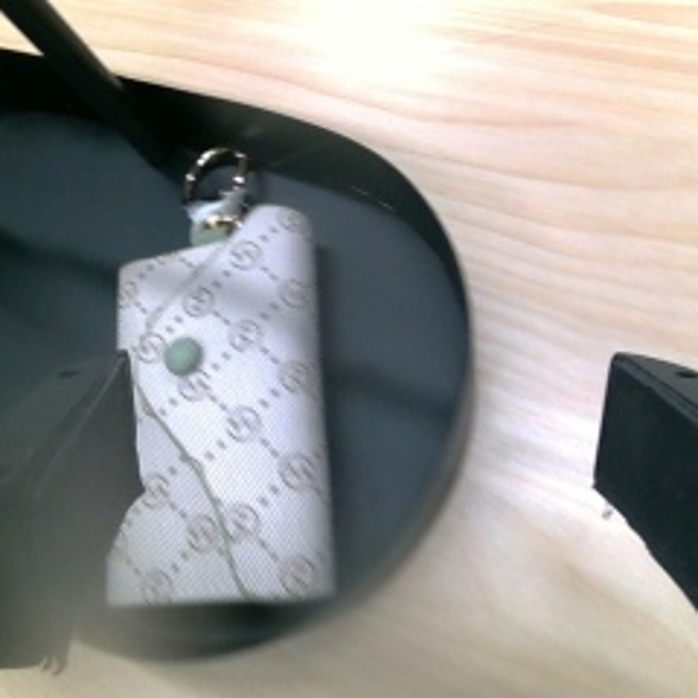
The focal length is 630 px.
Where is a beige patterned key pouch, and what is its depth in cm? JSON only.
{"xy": [222, 542], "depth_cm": 15.6}
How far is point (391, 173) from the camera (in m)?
0.182
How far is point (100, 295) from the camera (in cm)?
22.2
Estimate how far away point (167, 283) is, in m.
0.187
